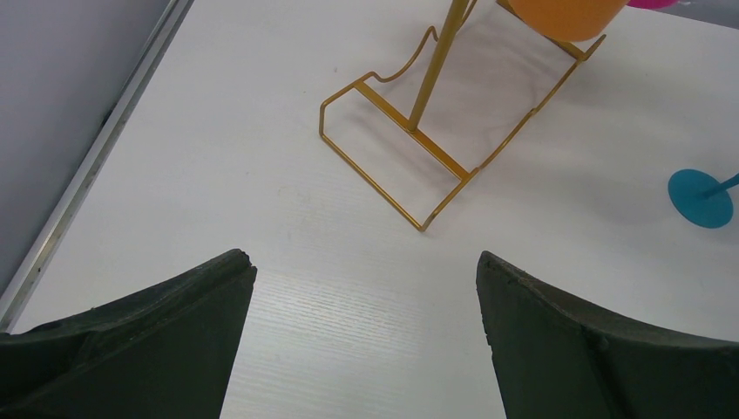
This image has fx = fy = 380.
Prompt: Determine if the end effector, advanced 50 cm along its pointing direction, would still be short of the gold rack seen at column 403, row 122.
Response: No.

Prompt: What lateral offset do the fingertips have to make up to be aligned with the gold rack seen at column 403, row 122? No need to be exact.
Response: 3 cm to the right.

